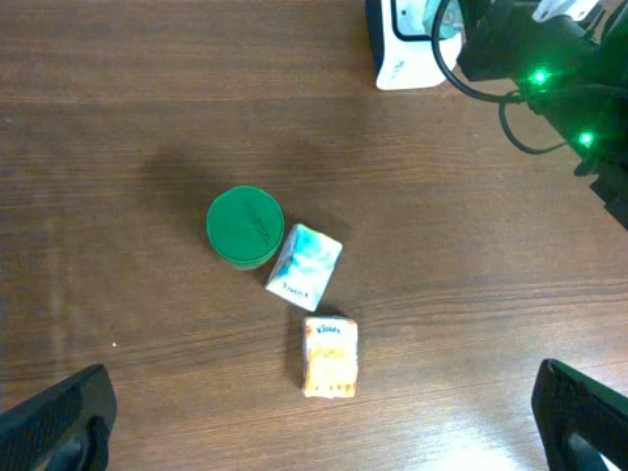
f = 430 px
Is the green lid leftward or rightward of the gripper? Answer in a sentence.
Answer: Pretty sure it's left.
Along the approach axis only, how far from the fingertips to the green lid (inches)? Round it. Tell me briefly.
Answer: 10 inches forward.
